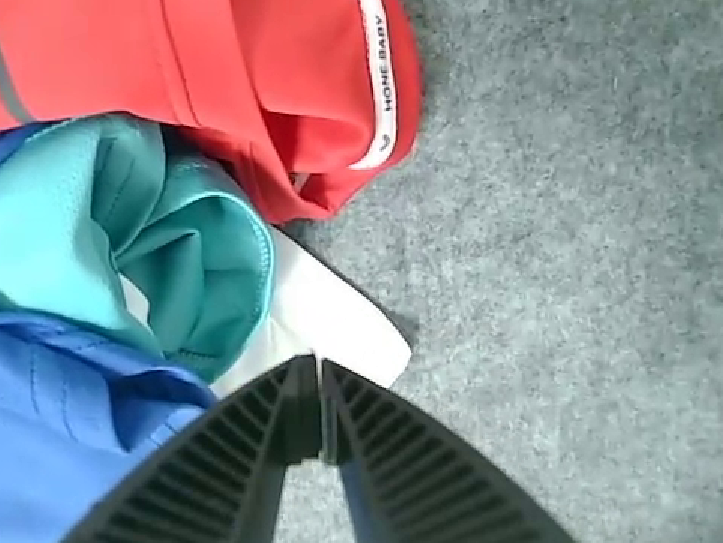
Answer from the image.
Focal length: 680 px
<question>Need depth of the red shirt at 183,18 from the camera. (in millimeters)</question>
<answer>156 millimeters</answer>
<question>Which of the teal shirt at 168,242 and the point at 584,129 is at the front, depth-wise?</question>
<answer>the teal shirt at 168,242</answer>
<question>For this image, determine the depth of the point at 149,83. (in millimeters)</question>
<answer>154 millimeters</answer>
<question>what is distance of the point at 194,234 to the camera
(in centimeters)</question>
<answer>20.2 centimeters</answer>
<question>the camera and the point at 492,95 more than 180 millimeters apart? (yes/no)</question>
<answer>yes</answer>
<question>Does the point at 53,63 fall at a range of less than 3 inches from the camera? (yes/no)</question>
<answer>no</answer>
